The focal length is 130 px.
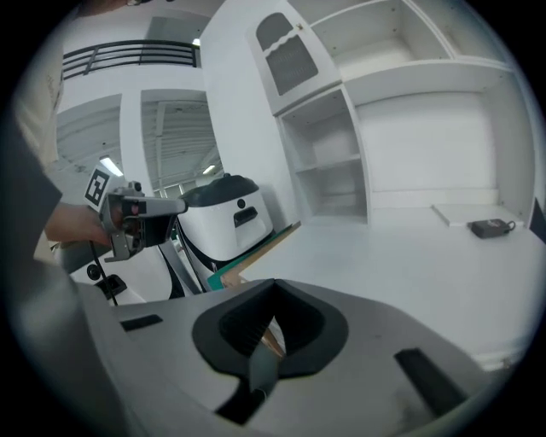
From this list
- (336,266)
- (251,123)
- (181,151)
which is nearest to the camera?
(336,266)

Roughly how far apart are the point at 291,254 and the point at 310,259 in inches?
2.71

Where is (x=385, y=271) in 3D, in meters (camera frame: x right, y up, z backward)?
(0.240, -0.122, -0.211)

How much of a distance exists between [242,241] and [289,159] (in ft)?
1.564

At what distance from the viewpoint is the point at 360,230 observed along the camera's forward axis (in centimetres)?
39.2

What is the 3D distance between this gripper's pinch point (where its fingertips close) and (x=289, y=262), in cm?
26.5

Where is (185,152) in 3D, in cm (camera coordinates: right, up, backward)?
(-261.9, 186.9, -313.1)

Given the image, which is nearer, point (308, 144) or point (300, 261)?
point (300, 261)

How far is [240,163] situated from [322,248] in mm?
1063

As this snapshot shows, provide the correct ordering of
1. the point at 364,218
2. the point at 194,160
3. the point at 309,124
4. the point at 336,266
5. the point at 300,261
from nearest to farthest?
1. the point at 336,266
2. the point at 300,261
3. the point at 364,218
4. the point at 309,124
5. the point at 194,160

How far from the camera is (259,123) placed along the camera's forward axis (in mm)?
815

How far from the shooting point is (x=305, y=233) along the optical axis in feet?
1.639

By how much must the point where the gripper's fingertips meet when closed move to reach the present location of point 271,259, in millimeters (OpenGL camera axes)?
(0, -86, -287)

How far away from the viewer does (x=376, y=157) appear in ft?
1.518

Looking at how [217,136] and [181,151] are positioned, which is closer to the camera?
[217,136]

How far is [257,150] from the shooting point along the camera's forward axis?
929mm

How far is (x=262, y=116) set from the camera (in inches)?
30.56

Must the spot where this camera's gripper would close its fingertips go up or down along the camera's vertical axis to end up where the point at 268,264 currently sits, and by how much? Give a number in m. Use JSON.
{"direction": "down", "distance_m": 0.095}

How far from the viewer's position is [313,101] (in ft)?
1.193

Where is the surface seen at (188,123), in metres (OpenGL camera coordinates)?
(-1.706, 1.832, -1.935)

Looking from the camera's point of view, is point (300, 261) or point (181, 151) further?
point (181, 151)

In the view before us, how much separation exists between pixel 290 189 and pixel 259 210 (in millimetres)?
256

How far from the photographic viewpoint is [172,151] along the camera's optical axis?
274.0 centimetres

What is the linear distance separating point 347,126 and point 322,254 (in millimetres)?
597

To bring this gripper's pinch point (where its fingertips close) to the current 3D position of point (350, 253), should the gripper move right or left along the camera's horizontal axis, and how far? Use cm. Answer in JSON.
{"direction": "right", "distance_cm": 21.3}

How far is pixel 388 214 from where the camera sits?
0.426 metres

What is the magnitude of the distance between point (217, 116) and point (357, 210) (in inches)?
61.40
